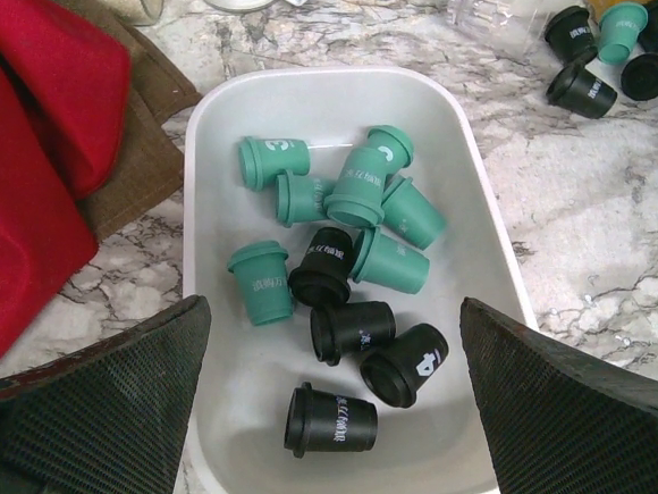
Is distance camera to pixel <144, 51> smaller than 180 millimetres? No.
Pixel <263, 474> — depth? Depth: 221 millimetres.
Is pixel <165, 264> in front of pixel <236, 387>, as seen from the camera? No.
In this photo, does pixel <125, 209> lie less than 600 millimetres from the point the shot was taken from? Yes.
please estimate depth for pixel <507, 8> About 375 millimetres from the camera.
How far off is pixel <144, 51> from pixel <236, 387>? Roughly 238 millimetres.
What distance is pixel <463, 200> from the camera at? Around 262 millimetres.
